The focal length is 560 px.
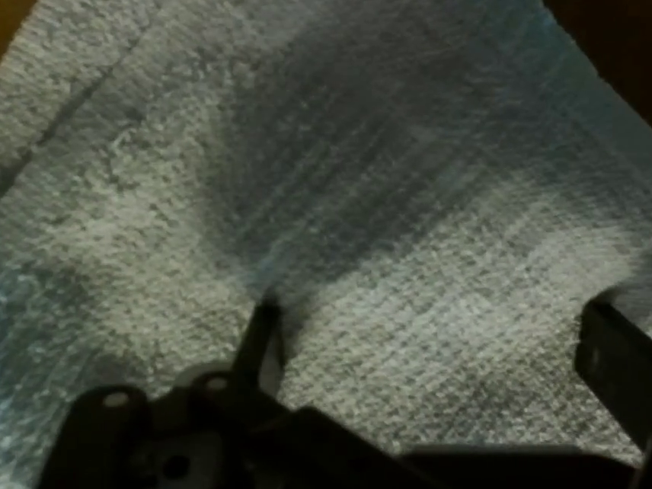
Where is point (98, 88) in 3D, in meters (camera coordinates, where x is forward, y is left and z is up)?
(0.142, 0.058, 0.040)

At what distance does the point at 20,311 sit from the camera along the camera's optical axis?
14.9 cm

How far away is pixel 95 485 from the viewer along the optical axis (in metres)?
0.084

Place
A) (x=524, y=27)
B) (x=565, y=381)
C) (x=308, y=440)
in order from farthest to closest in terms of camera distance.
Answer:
(x=565, y=381) → (x=524, y=27) → (x=308, y=440)

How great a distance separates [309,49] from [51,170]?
73 mm

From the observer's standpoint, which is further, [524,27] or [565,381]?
[565,381]

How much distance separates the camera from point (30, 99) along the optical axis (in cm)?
14.4

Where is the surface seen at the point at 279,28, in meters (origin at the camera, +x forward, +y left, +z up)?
(0.137, 0.011, 0.053)

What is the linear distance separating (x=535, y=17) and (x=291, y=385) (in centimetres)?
11.5

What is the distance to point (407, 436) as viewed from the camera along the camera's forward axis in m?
0.160

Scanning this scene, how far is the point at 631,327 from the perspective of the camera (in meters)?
0.140

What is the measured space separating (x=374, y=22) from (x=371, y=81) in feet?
0.045

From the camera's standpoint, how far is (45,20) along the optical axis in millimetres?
140

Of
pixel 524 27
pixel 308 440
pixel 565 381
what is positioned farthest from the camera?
pixel 565 381

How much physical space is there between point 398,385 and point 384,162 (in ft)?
0.205

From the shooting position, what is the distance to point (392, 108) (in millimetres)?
139

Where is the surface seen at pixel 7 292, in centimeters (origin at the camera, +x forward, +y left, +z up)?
(14.7, 8.4, -1.3)

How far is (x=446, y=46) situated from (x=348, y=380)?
9.2 centimetres

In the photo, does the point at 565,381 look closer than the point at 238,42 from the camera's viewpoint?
No

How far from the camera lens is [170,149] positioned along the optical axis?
14.3cm

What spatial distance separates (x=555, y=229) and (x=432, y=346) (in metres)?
0.045

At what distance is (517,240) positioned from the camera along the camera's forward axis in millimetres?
147

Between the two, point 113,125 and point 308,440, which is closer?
point 308,440
